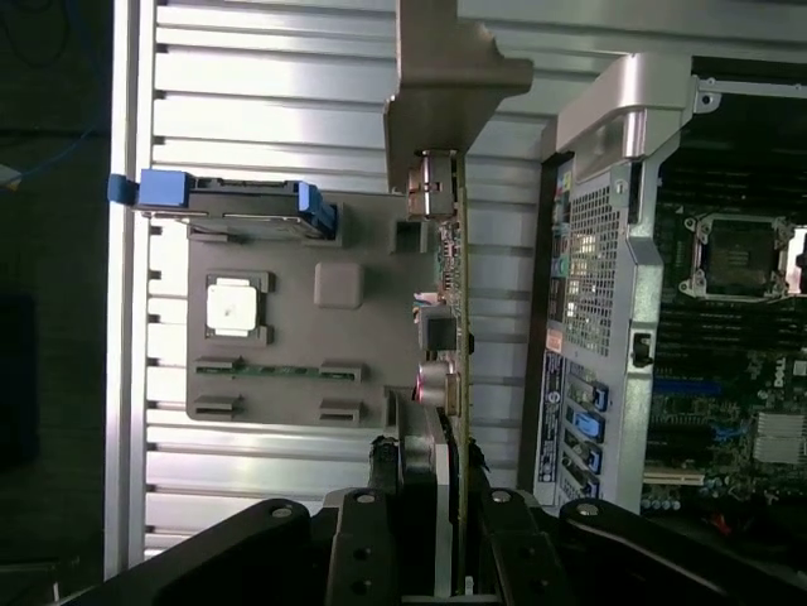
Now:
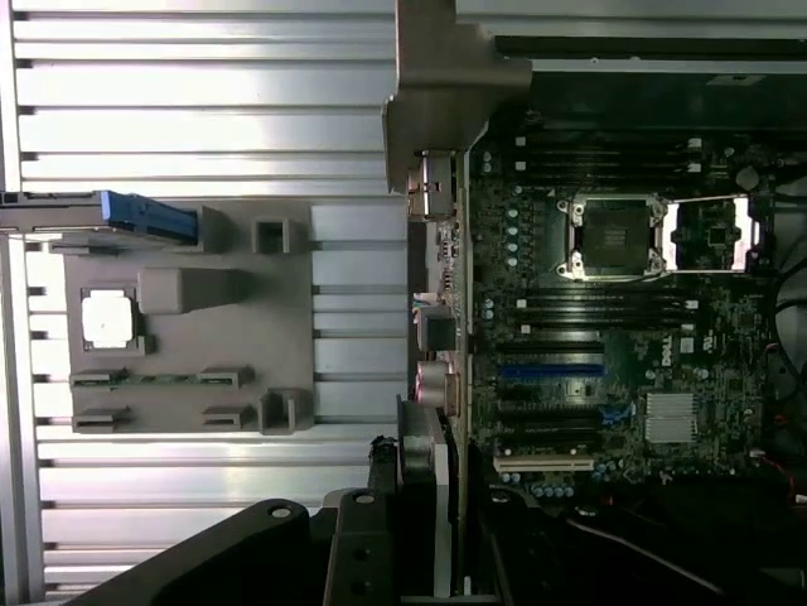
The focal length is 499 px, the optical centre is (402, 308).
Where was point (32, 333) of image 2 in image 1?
[149, 316]
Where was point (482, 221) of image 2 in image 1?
hidden
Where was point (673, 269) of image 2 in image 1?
[796, 293]
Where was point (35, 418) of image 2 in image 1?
[146, 401]
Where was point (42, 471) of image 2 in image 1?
[149, 454]
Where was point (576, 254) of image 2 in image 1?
[700, 272]
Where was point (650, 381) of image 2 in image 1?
[761, 401]
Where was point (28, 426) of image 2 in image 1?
[139, 408]
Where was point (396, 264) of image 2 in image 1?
[521, 270]
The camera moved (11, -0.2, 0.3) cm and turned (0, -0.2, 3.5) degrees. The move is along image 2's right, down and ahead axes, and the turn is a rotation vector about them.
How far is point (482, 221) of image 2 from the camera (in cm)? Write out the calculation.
Match in image 1: hidden, so can't triangulate
Depth ≈ 42.7 cm
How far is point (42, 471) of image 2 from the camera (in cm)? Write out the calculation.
Match in image 1: (149, 454)
Lens distortion: small
Corrected for the turn = (149, 454) rotated by (0, 0.2, -3.5) degrees = (161, 469)
Disparity in x = 161 - 42 = 119 px
Pixels from centre = 161 - 402 = -241 px
Depth = (focal length * move right - pixels from centre * move ahead) / disparity = (499 * 11 - (-241) * 0.3) / 119 = (5489 - (-72.3)) / 119 = 5561.3 / 119 = 46.7 cm
